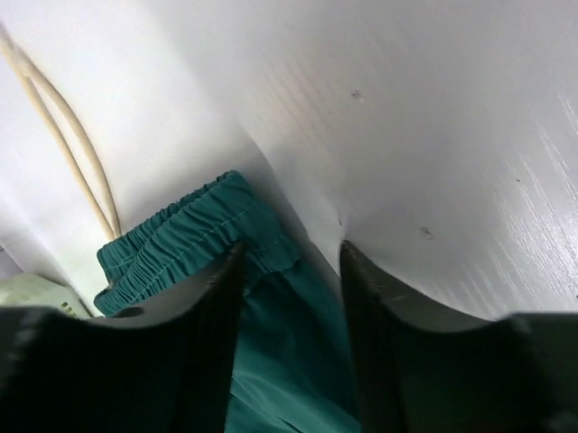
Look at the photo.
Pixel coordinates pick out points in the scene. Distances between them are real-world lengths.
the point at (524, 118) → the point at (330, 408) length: 0.14 metres
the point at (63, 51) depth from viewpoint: 0.23 metres
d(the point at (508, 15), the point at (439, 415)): 0.10 metres
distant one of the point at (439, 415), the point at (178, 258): the point at (178, 258)
